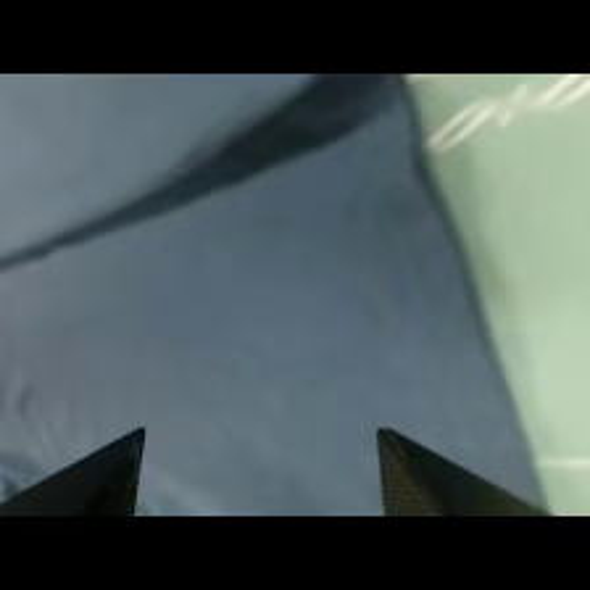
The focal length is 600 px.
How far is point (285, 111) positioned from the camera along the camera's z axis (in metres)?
0.228

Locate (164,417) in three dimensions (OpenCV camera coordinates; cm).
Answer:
(-5.2, 5.1, 34.4)

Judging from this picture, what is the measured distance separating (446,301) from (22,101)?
0.261m

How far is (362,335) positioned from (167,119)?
130 mm

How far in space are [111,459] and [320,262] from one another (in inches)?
4.58

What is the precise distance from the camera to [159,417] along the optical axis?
347 mm

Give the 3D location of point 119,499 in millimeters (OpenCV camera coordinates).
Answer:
(-38, 48, 170)

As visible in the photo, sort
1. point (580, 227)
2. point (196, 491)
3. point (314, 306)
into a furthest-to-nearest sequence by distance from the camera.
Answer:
point (196, 491), point (314, 306), point (580, 227)

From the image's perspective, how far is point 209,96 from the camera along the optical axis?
0.250 meters

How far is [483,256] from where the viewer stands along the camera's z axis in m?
0.197

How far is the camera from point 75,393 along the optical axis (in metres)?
0.402

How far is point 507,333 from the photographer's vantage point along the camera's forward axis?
20.0 cm

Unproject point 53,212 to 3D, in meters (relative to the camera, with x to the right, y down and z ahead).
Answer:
(-0.118, -0.067, 0.351)

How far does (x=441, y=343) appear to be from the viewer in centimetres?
21.6

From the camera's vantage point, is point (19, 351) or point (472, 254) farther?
point (19, 351)

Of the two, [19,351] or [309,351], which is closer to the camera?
[309,351]

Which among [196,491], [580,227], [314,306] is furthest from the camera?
[196,491]

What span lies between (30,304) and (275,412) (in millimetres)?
206

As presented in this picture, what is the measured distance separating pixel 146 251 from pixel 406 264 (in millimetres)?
145

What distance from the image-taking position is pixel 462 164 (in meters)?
0.192

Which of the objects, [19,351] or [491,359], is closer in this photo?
[491,359]

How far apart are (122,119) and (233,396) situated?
144 mm

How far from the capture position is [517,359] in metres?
0.200
